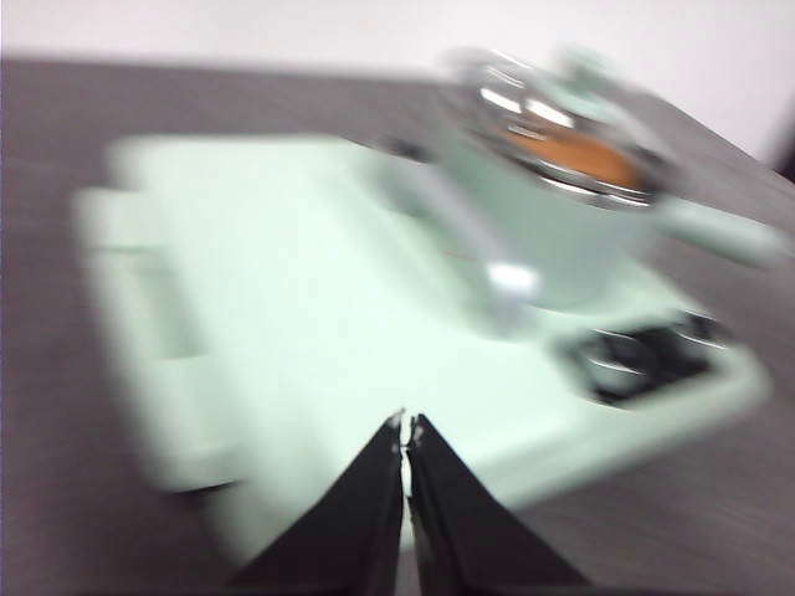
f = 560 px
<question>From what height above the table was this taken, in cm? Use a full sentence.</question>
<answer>The lens's height over the table is 27.7 centimetres.</answer>
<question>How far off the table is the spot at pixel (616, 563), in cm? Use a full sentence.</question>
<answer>Measured up from the table, the spot at pixel (616, 563) is at 0.0 centimetres.</answer>
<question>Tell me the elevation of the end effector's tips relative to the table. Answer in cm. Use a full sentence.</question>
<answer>The fingertips are 17.6 centimetres off the table.</answer>
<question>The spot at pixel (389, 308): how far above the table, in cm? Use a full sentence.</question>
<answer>Measured up from the table, the spot at pixel (389, 308) is at 8.6 centimetres.</answer>
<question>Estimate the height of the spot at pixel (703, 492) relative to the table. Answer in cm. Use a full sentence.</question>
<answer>Relative to the table, the height of the spot at pixel (703, 492) is 0.0 centimetres.</answer>
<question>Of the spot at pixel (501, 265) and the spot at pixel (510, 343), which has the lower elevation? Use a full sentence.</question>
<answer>The one that's lower is the spot at pixel (510, 343).</answer>
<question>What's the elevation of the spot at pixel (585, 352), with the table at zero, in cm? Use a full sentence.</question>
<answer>Measured up from the table, the spot at pixel (585, 352) is at 7.3 centimetres.</answer>
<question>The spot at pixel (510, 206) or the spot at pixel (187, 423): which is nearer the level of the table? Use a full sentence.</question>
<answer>The one that's lower is the spot at pixel (187, 423).</answer>
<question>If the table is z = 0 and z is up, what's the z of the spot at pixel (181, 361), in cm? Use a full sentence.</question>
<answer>Relative to the table, the height of the spot at pixel (181, 361) is 7.9 centimetres.</answer>
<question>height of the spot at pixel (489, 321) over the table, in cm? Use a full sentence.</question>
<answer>Relative to the table, the height of the spot at pixel (489, 321) is 9.8 centimetres.</answer>
